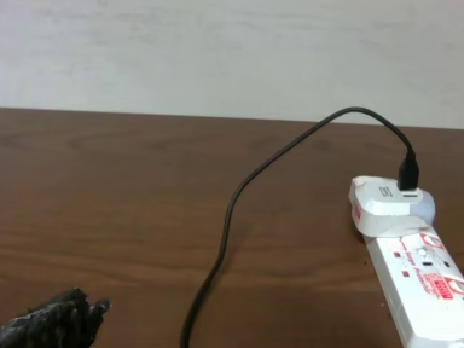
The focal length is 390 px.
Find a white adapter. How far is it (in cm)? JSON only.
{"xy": [435, 308], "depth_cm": 27.6}
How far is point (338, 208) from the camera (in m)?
0.42
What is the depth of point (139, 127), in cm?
55.9
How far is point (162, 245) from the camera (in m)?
0.35
